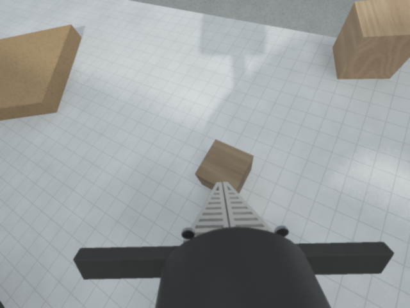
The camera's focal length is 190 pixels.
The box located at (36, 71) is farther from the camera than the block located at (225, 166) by 4 in.
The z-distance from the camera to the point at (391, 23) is 6 in.
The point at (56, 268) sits 6 in from the camera.
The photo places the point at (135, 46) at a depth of 10 in.
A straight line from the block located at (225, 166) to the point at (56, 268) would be 6 in long.
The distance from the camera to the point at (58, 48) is 10 in.
